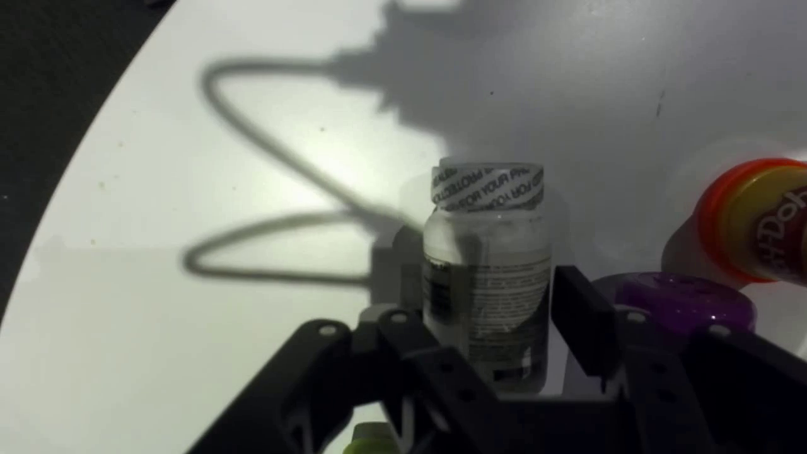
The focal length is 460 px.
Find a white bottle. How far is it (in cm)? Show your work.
Location: (485, 277)
Endpoints: (422, 274), (551, 279)
Size in the image = sqrt((551 - 422)^2 + (279 - 274)^2) = 129 px
True size ≈ 4.3 cm
Distance = focal length * true size / size in the image = 460 * 4.3 / 129 = 15.3 cm
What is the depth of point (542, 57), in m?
0.182
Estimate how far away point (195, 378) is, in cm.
21.2
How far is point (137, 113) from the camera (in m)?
0.188
